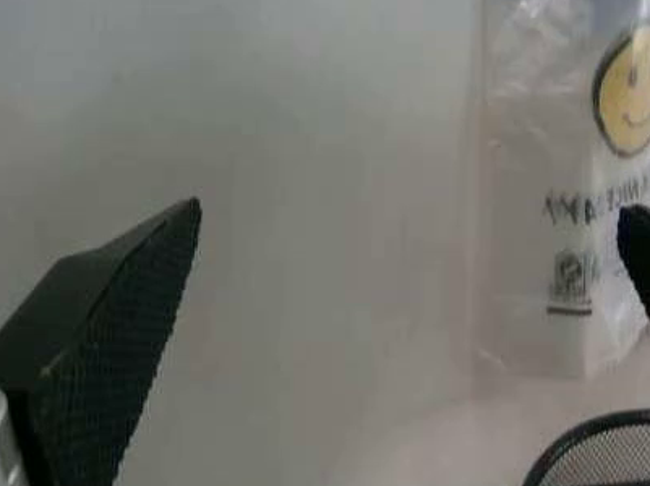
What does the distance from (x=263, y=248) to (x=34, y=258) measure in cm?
20.9

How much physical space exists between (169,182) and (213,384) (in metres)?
0.163

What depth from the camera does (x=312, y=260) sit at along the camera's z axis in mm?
504

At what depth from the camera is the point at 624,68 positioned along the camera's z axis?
388 millimetres

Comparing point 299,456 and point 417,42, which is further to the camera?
point 299,456

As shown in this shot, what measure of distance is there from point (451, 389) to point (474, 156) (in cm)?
19.0

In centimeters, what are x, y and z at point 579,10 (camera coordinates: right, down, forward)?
(20.5, -14.0, 40.1)

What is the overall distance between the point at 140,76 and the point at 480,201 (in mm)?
314

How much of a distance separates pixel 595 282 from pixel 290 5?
311 mm

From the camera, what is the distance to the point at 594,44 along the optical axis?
1.290 ft

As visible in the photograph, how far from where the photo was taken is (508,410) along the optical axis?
21.80 inches

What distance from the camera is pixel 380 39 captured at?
1.456ft

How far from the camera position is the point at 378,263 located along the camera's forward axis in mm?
504

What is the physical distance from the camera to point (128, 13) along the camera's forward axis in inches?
17.33

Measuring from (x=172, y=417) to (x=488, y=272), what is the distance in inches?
13.20

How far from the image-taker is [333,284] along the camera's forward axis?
51.1 cm

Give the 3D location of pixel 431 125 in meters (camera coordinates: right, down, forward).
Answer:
(0.097, -0.079, 0.465)

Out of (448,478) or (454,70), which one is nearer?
(454,70)

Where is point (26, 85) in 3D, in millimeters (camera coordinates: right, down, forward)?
(-250, -100, 458)

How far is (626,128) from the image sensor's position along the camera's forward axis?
408 millimetres

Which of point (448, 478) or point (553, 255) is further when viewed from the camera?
point (448, 478)
